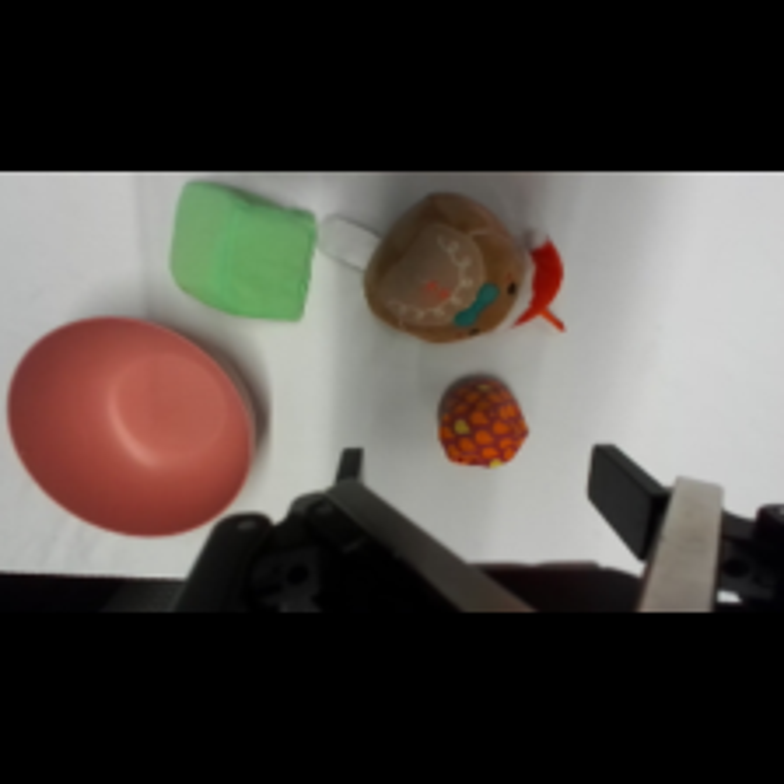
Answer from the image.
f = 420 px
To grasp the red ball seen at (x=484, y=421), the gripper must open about 6 centimetres.
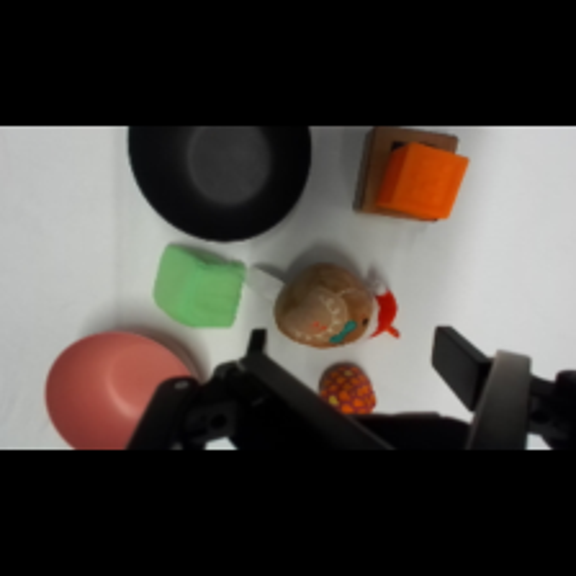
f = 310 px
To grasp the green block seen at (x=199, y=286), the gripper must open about 10 centimetres.
